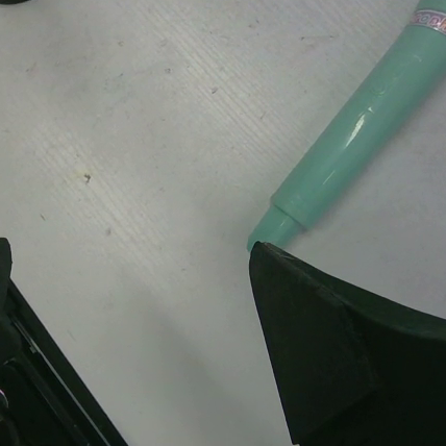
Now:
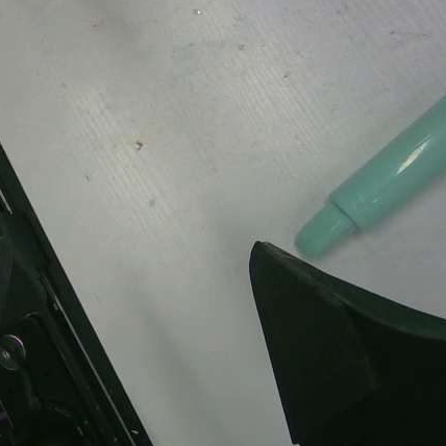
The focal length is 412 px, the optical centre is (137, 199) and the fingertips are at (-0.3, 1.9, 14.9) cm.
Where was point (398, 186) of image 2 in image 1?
[330, 179]
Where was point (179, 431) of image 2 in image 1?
out of view
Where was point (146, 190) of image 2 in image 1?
[101, 220]
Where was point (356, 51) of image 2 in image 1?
[274, 59]
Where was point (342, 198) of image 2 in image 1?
[281, 199]
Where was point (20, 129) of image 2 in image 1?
out of view
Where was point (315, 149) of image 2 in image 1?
[252, 156]
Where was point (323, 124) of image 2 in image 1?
[255, 132]
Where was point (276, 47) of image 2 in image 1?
[200, 66]
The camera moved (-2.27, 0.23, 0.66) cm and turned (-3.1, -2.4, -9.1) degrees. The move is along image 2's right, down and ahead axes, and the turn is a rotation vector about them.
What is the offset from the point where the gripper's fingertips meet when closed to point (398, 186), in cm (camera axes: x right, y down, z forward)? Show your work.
Match in image 1: (330, 179)
Lens distortion: small
Corrected for the turn = (330, 179) rotated by (3.1, 2.4, 9.1) degrees = (354, 189)
Parallax in x = 354 - 398 = -44 px
Pixels from centre = 354 - 137 = 217 px
Depth = (focal length · move right - pixels from centre · move ahead) / parallax = (412 · (-2.27) - 217 · 0.66) / (-44) = (-935.24 - 143.22) / (-44) = -1078.46 / (-44) = 24.5 cm
Right of the camera ≈ 15.8 cm
Down from the camera ≈ -0.8 cm
From the fingertips = (right, down, depth) - fingertips = (15.8, -0.8, 24.5) - (-0.3, 1.9, 14.9) = (16.1, -2.7, 9.6) cm
Between the fingers? no
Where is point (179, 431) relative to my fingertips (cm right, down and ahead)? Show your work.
Match in image 1: out of view, so can't triangulate
Estimated depth ≈ 30.9 cm
Right of the camera ≈ 3.2 cm
Down from the camera ≈ 17.6 cm
From the fingertips = (right, down, depth) - fingertips = (3.2, 17.6, 30.9) - (-0.3, 1.9, 14.9) = (3.5, 15.7, 16.0) cm
Between the fingers? no
